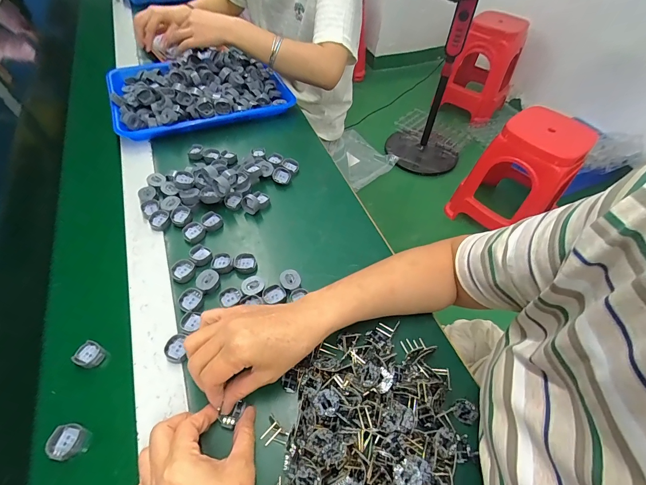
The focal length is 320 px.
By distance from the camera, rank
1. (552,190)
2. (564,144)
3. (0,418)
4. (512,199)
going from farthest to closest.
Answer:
(512,199) > (564,144) > (552,190) > (0,418)

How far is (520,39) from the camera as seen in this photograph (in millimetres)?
1755

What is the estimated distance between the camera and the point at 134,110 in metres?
0.600

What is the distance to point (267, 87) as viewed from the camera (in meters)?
0.673

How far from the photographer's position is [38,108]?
51.34 inches

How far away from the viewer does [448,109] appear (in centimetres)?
196.7

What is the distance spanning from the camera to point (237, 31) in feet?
1.962

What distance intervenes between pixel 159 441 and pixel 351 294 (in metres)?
0.215

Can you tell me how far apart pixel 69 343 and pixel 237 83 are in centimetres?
51.6

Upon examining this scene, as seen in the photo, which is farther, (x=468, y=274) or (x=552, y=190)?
(x=552, y=190)

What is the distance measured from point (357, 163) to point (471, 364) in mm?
1321

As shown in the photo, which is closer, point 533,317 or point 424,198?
point 533,317

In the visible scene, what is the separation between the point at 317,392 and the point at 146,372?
18.8cm

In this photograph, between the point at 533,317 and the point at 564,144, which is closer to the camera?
the point at 533,317

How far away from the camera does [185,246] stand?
450 mm

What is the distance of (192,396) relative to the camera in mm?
334

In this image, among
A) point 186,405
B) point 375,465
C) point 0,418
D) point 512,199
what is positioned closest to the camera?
point 375,465

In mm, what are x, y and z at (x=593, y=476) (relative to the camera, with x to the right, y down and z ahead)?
(182, 158, 219)

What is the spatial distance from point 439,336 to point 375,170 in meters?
1.358

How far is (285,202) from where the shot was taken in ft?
1.688

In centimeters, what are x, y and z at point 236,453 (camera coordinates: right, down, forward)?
(-7.4, 18.1, 27.9)

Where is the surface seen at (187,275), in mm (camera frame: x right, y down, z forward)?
(-170, 41, 408)

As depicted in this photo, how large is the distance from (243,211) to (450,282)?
1.009 ft
